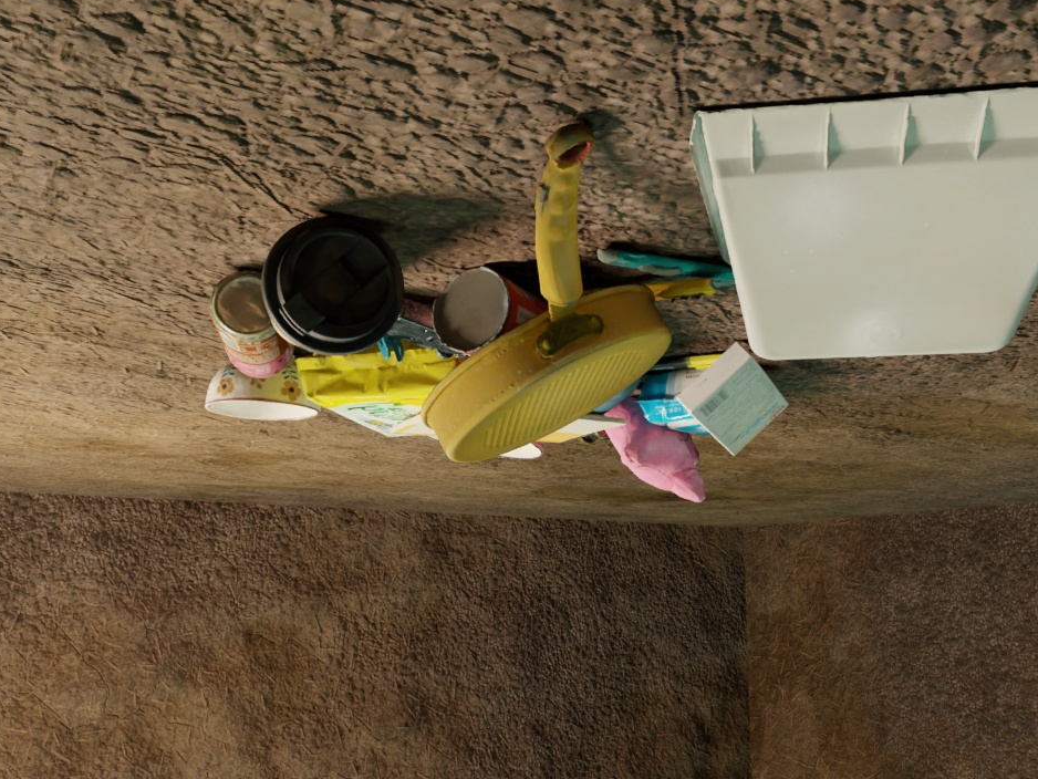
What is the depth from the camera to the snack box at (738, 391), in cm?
106.4
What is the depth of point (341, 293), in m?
0.670
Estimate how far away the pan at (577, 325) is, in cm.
69.0
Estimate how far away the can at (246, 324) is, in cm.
84.3
